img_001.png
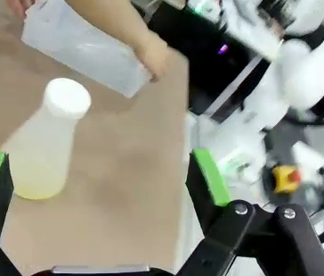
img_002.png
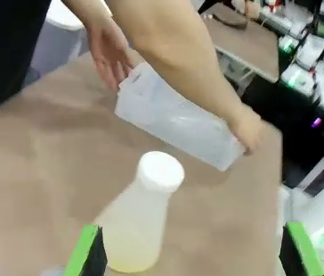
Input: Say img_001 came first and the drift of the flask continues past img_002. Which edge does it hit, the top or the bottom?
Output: The bottom.
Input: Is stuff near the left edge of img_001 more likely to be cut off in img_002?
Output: No.
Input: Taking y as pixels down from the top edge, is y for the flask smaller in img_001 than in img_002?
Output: Yes.
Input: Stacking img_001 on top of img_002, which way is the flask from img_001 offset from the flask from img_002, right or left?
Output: Left.
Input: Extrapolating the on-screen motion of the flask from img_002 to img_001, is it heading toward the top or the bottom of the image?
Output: The top.
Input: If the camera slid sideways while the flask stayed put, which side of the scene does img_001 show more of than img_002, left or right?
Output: Right.
